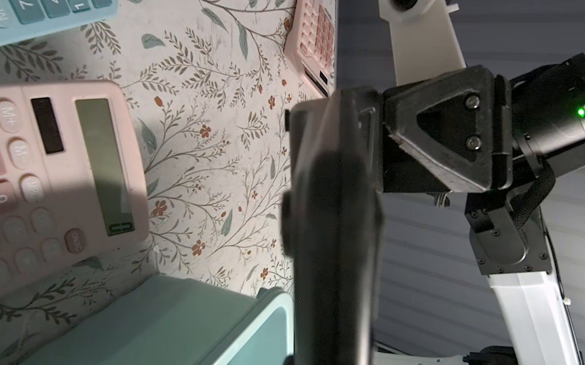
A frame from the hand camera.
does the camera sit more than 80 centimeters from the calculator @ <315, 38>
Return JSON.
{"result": false}
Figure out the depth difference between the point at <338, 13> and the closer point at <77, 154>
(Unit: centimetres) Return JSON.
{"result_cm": 42.8}
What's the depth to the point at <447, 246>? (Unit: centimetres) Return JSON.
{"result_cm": 69.7}
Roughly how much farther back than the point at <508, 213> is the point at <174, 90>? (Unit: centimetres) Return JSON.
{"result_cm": 8.7}
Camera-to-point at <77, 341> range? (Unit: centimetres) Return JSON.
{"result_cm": 25.9}
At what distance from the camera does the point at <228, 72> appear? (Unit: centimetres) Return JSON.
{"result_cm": 38.4}
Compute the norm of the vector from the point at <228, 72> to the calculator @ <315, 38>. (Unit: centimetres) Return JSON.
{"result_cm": 17.7}
